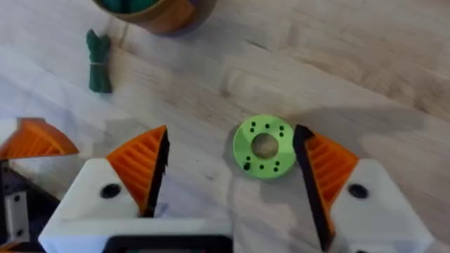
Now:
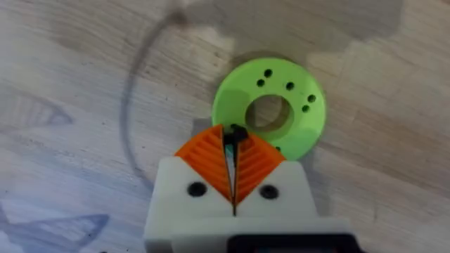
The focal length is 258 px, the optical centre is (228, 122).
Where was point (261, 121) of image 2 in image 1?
[266, 150]
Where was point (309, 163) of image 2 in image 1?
[297, 182]
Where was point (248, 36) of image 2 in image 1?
[260, 102]
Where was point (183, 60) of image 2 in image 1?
[225, 113]
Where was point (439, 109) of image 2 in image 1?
[381, 152]
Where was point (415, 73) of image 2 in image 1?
[359, 128]
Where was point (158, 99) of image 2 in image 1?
[209, 133]
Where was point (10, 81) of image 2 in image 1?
[139, 119]
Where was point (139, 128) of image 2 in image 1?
[196, 149]
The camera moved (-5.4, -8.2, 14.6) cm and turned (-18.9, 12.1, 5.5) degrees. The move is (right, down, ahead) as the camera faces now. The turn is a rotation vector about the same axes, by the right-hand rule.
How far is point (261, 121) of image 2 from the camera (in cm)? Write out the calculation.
Match in image 1: (266, 150)
Lens distortion: small
Corrected for the turn = (266, 150) rotated by (18.9, -12.1, -5.5) degrees = (209, 63)
Shift in y = 63 - 121 = -58 px
Pixels from centre = 63 - 122 = -59 px
Depth = (focal length · move down - pixels from centre · move ahead) / shift = (258 · (-8.2) - (-59) · 14.6) / (-58) = (-2115.6 - (-861.4)) / (-58) = -1254.2 / (-58) = 21.6 cm
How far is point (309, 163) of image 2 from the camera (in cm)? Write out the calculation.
Match in image 1: (297, 182)
Lens distortion: small
Corrected for the turn = (297, 182) rotated by (18.9, -12.1, -5.5) degrees = (241, 91)
Shift in y = 91 - 163 = -72 px
Pixels from centre = 91 - 122 = -31 px
Depth = (focal length · move down - pixels from centre · move ahead) / shift = (258 · (-8.2) - (-31) · 14.6) / (-72) = (-2115.6 - (-452.6)) / (-72) = -1663 / (-72) = 23.1 cm
